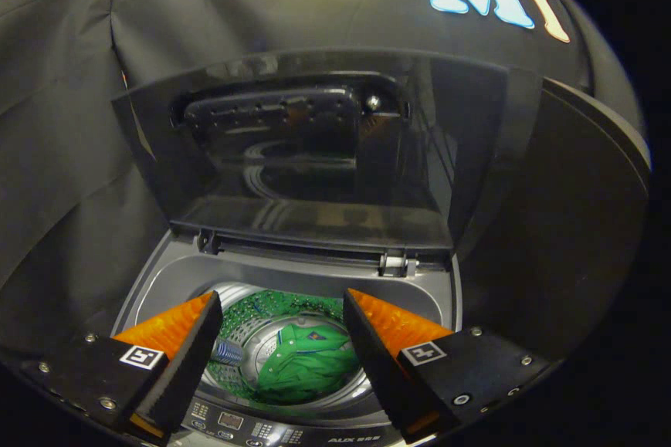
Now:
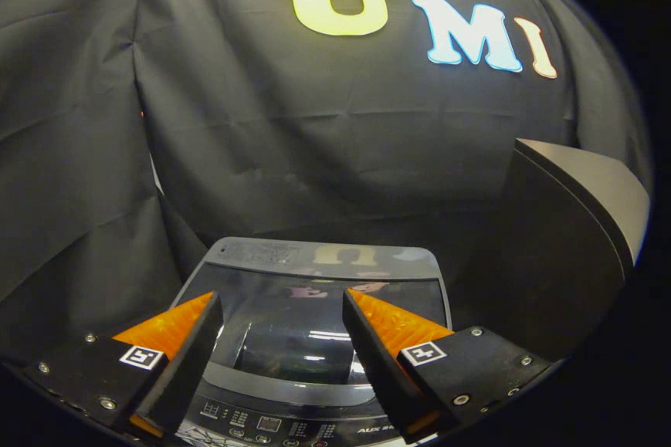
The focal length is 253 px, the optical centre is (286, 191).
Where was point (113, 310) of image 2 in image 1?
[109, 283]
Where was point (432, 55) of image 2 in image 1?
[435, 2]
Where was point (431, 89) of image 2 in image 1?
[437, 34]
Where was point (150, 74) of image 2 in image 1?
[128, 37]
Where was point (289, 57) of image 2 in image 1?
[275, 3]
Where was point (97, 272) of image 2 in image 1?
[90, 243]
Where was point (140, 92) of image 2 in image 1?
[119, 56]
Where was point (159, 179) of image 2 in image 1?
[145, 138]
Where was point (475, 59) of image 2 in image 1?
[483, 11]
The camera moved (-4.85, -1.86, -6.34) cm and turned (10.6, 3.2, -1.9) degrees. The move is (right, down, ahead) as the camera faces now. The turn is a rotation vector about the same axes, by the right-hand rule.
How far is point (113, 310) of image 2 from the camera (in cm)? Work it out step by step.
Same point in image 1: (109, 283)
Lens distortion: too large to triangulate
Depth ~ 54.6 cm
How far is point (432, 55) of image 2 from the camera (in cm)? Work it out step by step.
Same point in image 1: (435, 2)
Lens distortion: too large to triangulate
Depth ~ 56.6 cm
